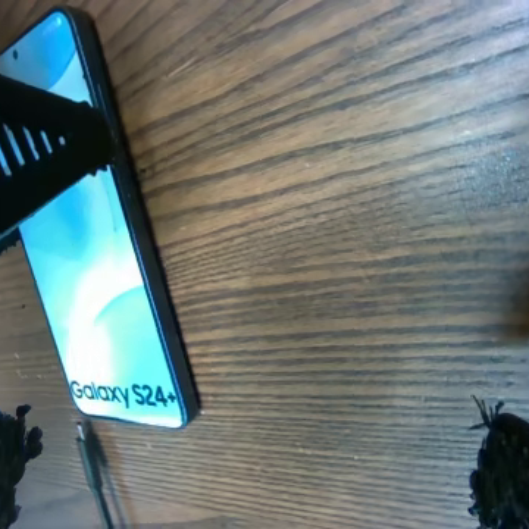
How far apart are the jaw tips and the phone at x=108, y=294, in millimetres?

110

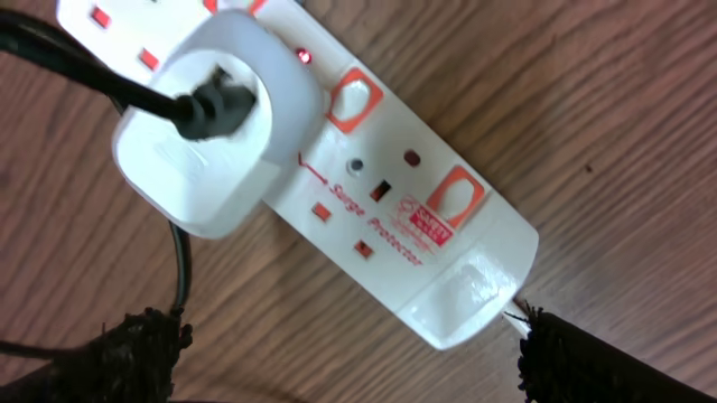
How far apart are the jaw tips and the white plug at x=199, y=177, in millimetres?

64

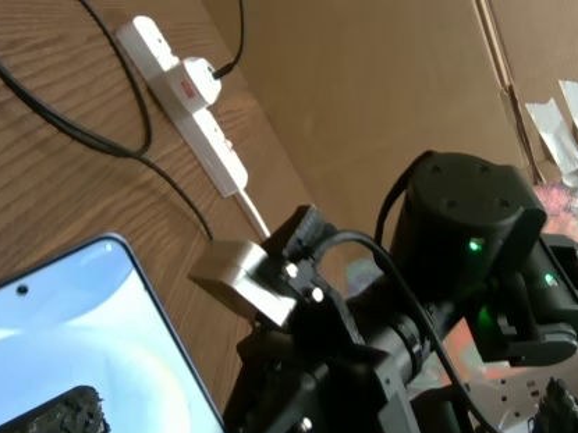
How far apart are the jaw tips and the phone at x=49, y=334, in millimetres?

101

